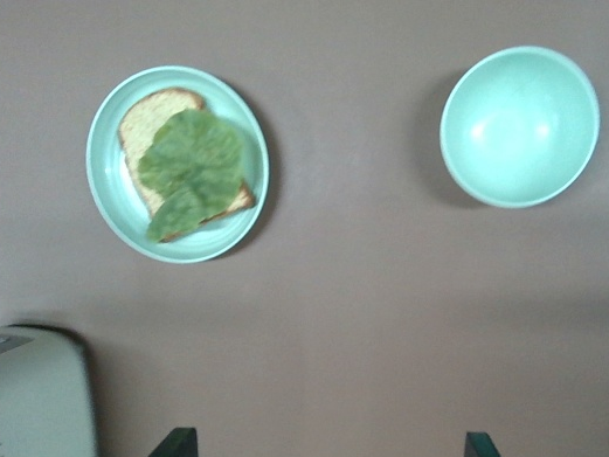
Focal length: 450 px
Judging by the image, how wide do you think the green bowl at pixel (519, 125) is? 14.0 centimetres
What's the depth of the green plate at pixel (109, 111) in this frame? 47.0 centimetres
